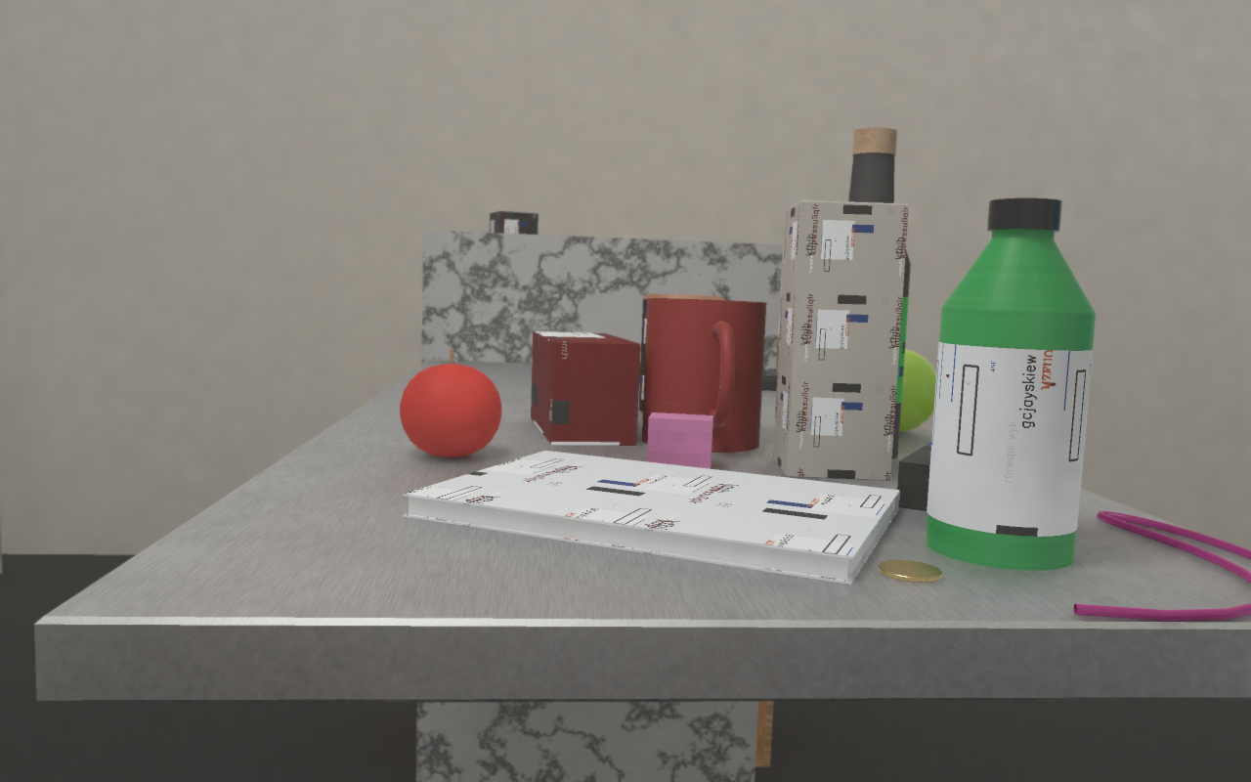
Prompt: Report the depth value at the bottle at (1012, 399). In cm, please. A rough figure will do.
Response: 40 cm

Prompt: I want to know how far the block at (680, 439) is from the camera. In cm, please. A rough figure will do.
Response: 60 cm

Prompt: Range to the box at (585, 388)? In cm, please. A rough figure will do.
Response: 68 cm

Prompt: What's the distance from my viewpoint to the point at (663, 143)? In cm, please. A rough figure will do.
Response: 315 cm

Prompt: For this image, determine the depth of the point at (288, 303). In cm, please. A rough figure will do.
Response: 308 cm

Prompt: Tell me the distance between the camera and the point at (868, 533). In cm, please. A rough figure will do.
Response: 42 cm

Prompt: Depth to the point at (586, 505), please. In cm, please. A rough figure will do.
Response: 45 cm

